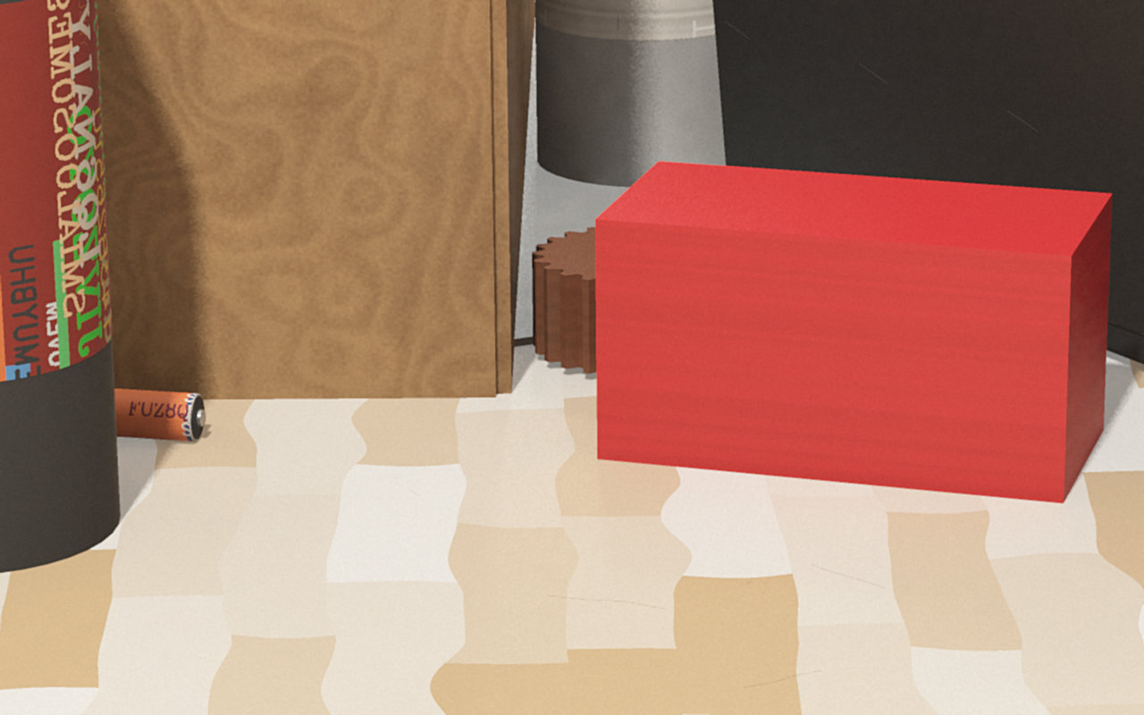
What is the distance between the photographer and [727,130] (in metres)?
1.010

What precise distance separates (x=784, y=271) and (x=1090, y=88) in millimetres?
105

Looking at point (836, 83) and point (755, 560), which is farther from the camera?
point (836, 83)

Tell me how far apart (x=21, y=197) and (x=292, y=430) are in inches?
4.75

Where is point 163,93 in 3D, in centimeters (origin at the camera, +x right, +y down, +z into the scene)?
(-9.0, -5.8, 86.2)

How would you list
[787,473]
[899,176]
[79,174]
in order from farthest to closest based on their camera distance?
[899,176], [787,473], [79,174]

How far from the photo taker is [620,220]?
2.708 feet

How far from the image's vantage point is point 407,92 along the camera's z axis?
86.1 cm

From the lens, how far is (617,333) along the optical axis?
833 mm

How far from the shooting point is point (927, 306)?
31.90 inches

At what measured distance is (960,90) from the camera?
92.2 cm

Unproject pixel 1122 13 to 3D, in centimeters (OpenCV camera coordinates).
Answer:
(12.1, -7.6, 86.4)

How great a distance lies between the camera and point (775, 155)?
995 mm

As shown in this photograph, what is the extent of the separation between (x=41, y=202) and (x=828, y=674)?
0.587ft

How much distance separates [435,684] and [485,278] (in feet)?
0.551

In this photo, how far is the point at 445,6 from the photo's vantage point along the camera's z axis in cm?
85.5

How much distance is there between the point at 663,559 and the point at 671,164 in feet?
0.384

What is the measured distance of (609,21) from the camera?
1029 mm

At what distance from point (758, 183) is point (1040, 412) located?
86 mm

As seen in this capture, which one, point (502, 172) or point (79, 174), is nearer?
point (79, 174)

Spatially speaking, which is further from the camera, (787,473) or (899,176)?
(899,176)

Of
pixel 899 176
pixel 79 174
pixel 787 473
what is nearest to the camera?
pixel 79 174

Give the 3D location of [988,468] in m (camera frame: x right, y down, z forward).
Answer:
(0.087, 0.023, 0.817)
